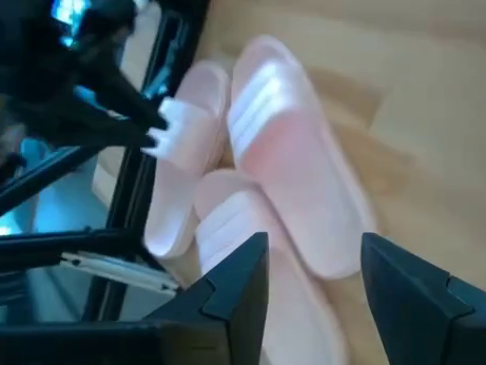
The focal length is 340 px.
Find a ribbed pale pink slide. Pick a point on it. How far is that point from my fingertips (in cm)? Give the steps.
Where the fingertips would meet: at (323, 248), depth ≈ 10.9 cm
Ribbed pale pink slide: at (288, 154), depth ≈ 32.8 cm
Forward = object depth - fingertip depth = 32.8 - 10.9 = 21.9 cm
Right of the fingertips ≈ -1.2 cm
Down from the fingertips ≈ -5.3 cm
Distance = sqrt(forward^2 + right^2 + down^2) = sqrt(21.9^2 + (-1.2)^2 + (-5.3)^2) = 22.6 cm
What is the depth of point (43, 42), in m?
0.239
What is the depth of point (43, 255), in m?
0.426
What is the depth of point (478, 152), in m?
0.257
